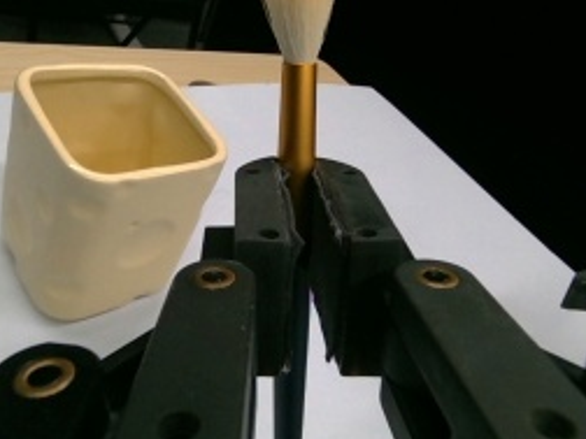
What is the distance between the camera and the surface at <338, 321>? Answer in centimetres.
8.6 cm
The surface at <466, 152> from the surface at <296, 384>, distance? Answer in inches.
48.6 in
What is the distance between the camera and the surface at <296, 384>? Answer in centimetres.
10.5 cm
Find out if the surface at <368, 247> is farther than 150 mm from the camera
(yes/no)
no
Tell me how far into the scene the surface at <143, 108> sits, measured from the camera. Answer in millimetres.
271 mm
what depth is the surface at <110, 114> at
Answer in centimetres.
26.5 cm
